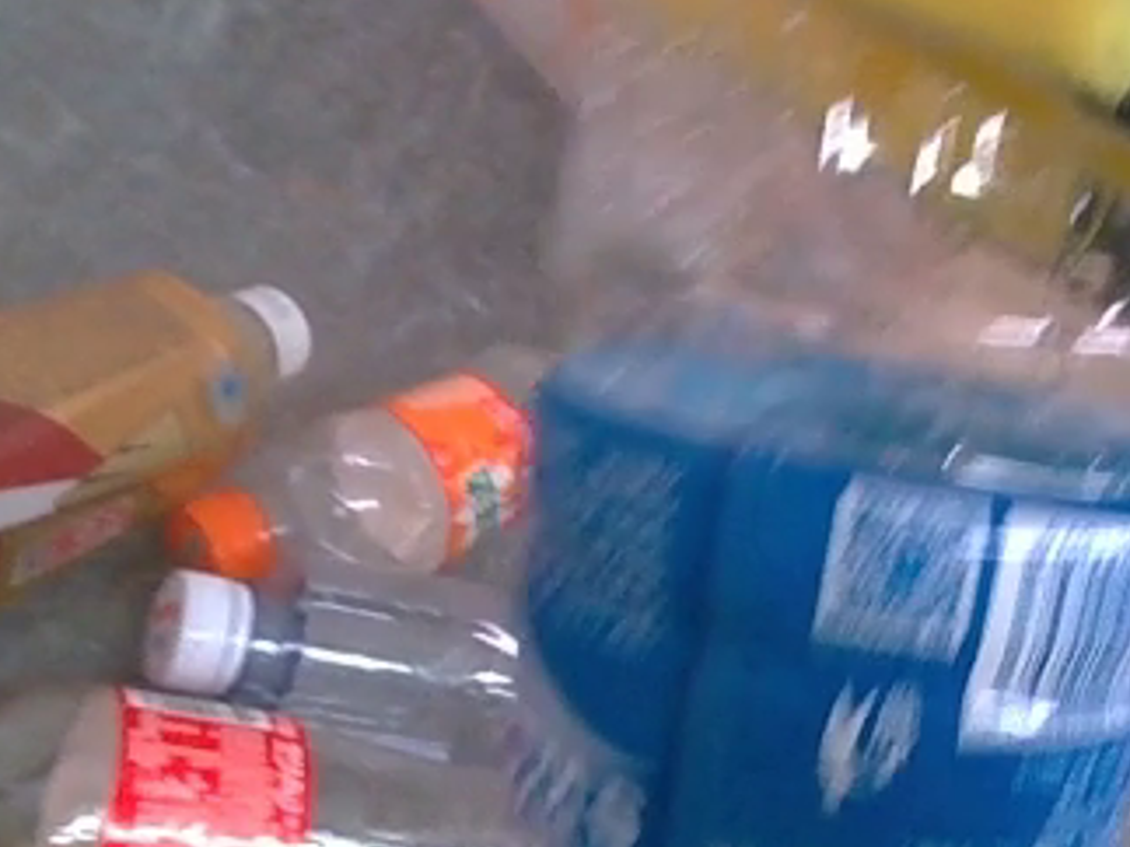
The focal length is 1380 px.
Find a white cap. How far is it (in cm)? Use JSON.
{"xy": [201, 614], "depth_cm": 36.0}
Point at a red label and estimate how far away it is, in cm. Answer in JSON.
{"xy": [208, 824], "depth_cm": 30.9}
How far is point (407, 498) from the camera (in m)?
0.42
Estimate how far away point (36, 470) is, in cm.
33.0
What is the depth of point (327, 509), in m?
0.41
